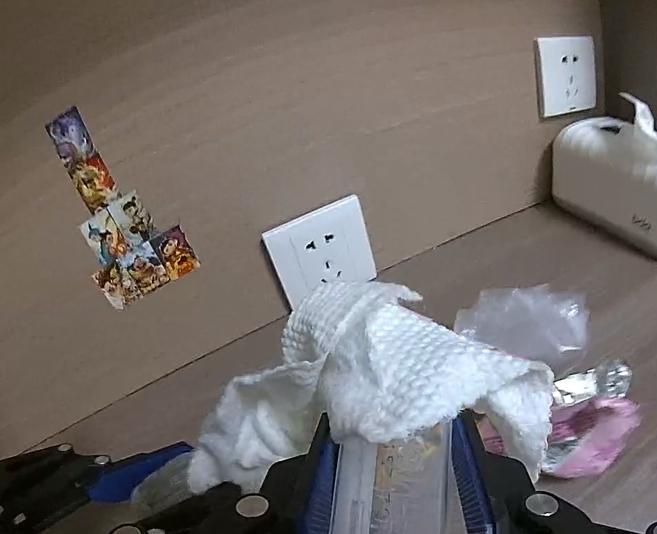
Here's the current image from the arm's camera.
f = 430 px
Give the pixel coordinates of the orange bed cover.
Not in the image.

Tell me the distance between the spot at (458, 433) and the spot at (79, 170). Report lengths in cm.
Roughly 30.1 centimeters.

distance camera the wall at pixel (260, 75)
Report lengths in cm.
Roughly 28.9 centimeters.

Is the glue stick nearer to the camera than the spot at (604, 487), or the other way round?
Glue stick not found.

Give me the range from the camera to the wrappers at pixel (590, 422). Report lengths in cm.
Roughly 16.0 centimeters.

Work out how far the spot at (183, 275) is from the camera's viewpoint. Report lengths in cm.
Roughly 33.6 centimeters.

